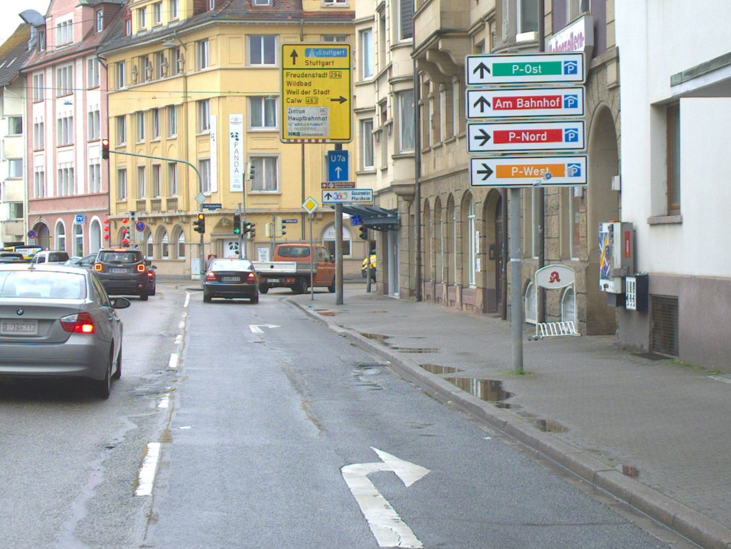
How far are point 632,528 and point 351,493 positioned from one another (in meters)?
1.89

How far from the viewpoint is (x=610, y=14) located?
2647cm

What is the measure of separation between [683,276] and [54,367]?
9.57 meters

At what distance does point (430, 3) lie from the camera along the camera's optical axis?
43.1 metres

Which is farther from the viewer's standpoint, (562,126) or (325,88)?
(325,88)

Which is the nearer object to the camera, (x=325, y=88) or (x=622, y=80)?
(x=622, y=80)

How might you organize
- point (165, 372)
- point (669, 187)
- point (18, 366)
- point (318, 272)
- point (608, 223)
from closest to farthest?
point (18, 366)
point (165, 372)
point (669, 187)
point (608, 223)
point (318, 272)

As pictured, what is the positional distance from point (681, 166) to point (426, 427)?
30.0 ft

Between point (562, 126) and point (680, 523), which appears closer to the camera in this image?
point (680, 523)

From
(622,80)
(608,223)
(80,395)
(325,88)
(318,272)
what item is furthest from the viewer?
(318,272)

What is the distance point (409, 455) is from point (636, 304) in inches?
477

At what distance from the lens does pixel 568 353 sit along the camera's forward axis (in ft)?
77.8

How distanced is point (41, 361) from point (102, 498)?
5975mm

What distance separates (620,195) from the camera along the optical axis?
27.4 meters

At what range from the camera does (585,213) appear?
29435 millimetres

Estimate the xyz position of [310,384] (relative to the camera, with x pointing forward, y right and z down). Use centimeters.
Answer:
(2006, -66, 131)

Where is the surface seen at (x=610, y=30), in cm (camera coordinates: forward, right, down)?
(2644, 387, -382)

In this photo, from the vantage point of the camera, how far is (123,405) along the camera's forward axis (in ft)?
54.0

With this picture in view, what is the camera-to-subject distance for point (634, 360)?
2199cm

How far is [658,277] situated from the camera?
921 inches

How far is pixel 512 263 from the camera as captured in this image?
37733mm

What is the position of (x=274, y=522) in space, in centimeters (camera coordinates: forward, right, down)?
(987, -54, 146)

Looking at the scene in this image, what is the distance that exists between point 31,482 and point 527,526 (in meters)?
3.42
